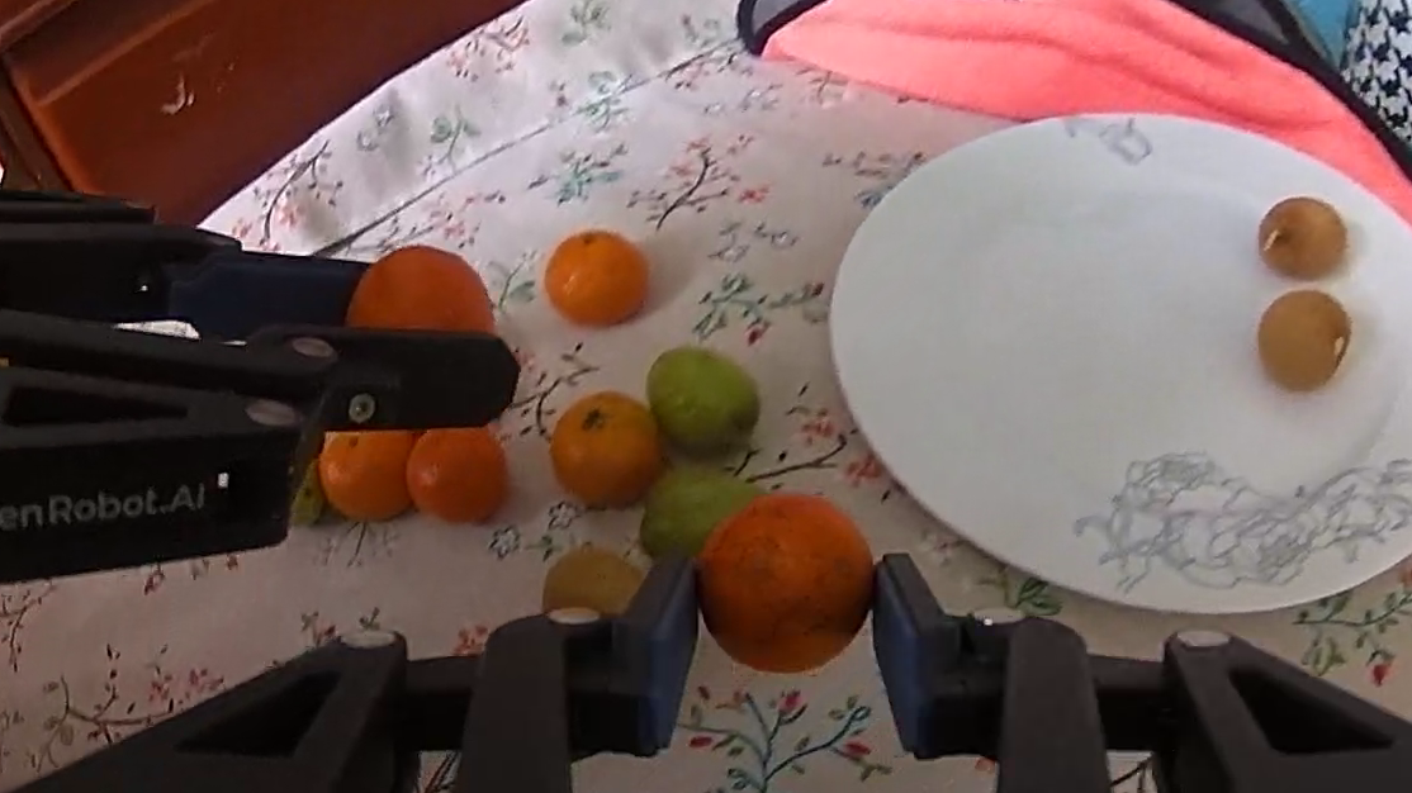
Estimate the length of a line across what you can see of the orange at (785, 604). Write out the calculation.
True span ≈ 2.7 cm
Edges: (785, 494), (785, 673)
Apparent span = 673 - 494 = 179 px
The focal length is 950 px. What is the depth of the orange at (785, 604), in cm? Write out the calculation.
Distance = focal length * true span / apparent span = 950 * 2.7 / 179 = 14.3 cm
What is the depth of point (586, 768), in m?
0.206
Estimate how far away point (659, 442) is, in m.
0.253
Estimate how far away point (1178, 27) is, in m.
0.334
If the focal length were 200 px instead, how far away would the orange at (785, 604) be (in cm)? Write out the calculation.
Distance = focal length * true span / apparent span = 200 * 2.7 / 179 = 3.0 cm
